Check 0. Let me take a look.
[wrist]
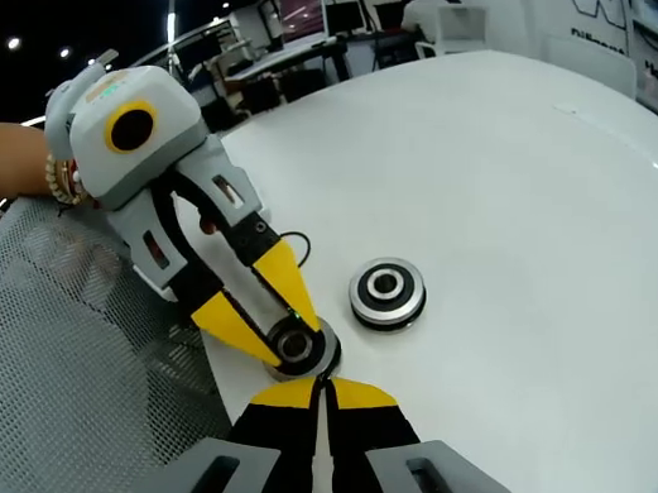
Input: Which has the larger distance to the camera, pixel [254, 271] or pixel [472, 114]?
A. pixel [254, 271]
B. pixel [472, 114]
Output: B. pixel [472, 114]
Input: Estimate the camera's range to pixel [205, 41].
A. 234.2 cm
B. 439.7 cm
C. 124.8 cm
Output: A. 234.2 cm
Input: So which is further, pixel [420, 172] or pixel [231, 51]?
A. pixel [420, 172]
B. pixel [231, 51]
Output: B. pixel [231, 51]
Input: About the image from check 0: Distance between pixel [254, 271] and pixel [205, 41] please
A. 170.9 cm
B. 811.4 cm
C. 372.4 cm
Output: C. 372.4 cm
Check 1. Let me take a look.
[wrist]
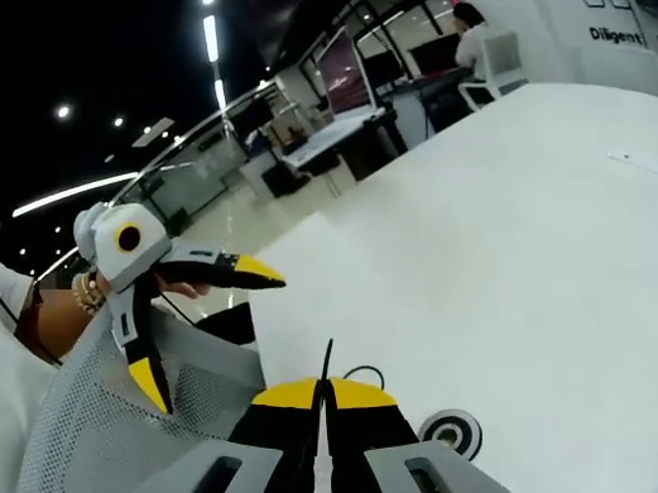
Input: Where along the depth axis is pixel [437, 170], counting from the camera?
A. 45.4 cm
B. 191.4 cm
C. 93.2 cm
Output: A. 45.4 cm
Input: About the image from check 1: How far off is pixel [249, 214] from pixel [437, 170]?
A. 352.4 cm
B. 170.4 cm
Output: A. 352.4 cm
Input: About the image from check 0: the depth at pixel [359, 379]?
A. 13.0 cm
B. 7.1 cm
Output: A. 13.0 cm
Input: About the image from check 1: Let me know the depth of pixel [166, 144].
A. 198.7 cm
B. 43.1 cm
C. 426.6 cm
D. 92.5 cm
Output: C. 426.6 cm
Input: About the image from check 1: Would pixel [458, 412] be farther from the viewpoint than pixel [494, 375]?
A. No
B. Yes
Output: A. No
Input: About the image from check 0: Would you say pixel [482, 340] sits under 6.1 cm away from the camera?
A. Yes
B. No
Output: B. No
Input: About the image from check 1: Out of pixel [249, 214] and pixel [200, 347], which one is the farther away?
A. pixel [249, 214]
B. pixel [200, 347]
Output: A. pixel [249, 214]
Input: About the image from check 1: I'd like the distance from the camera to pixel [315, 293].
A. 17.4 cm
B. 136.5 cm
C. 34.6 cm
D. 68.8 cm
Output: C. 34.6 cm
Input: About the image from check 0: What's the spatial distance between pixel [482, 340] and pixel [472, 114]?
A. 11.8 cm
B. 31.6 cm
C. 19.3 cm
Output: B. 31.6 cm
